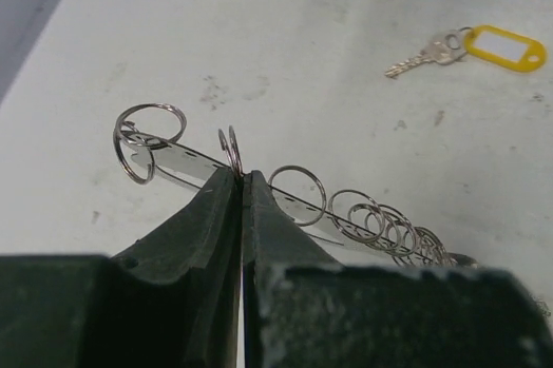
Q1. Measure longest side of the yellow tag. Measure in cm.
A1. 4.9cm

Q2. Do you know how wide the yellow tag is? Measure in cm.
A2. 2.2cm

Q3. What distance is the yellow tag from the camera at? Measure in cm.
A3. 28.3cm

